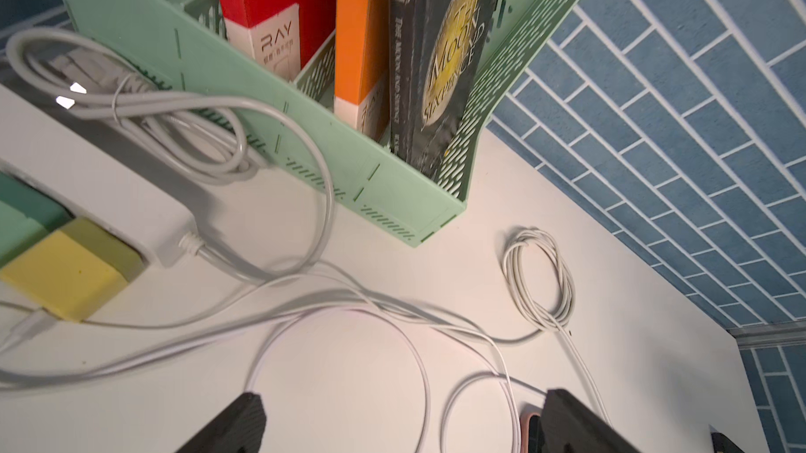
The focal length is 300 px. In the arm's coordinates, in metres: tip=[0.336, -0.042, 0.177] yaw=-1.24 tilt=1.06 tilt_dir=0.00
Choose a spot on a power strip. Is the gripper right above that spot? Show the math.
Power strip: pixel (75, 176)
Going straight down, the gripper lands at: (297, 391)
Offset right in the picture ≈ -0.150 m
Offset up in the picture ≈ 0.100 m
Picture right, in the arm's axes = (cos(yaw), sin(yaw)) = (cos(-1.24), sin(-1.24)) = (0.325, -0.946)
Picture up, in the arm's axes = (-sin(yaw), cos(yaw)) = (0.946, 0.325)
Move = offset right × picture right + offset up × picture up = -0.150 × (0.325, -0.946) + 0.100 × (0.946, 0.325) = (0.046, 0.174) m
Target = tip + move = (0.336, -0.042) + (0.046, 0.174) = (0.382, 0.132) m
Distance to move = √(0.046² + 0.174²) = 0.180 m
Lined up (within 0.02 m)? 0.180 ≥ 0.02, so no
